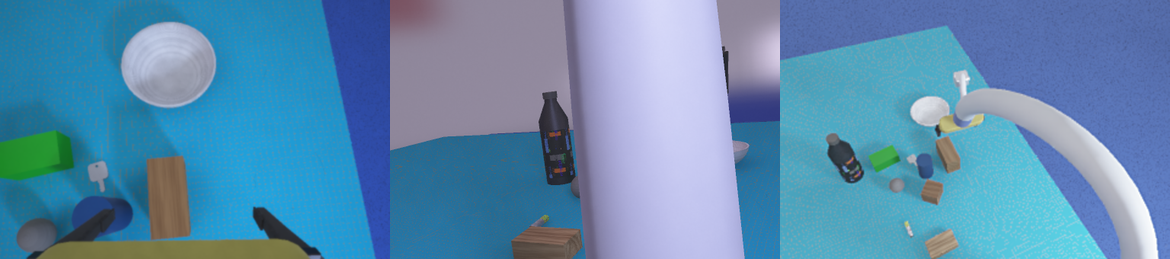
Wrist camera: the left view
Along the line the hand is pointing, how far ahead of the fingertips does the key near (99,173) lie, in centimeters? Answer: Around 16.9 cm to go.
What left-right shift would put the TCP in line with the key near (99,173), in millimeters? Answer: Around 132 mm left.
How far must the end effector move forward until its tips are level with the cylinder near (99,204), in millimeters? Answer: Looks like 85 mm.
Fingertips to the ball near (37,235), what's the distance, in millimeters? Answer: About 226 mm.
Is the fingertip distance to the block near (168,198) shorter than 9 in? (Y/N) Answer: Y
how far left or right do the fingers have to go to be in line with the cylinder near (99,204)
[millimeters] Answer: Approximately 98 mm left.
